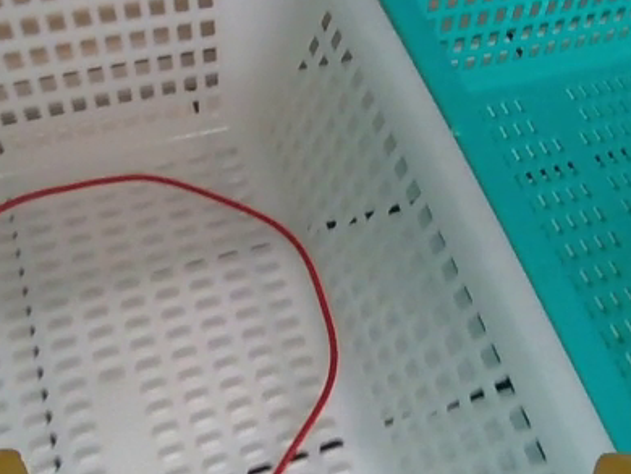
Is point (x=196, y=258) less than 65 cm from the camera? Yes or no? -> Yes
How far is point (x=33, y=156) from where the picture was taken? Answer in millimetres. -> Approx. 303 mm
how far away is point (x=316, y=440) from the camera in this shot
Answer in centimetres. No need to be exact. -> Approx. 27 cm
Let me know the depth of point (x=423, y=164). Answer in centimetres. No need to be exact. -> Approx. 22 cm
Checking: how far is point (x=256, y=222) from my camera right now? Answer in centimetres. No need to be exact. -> Approx. 31 cm
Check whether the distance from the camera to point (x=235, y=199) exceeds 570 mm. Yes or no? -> No
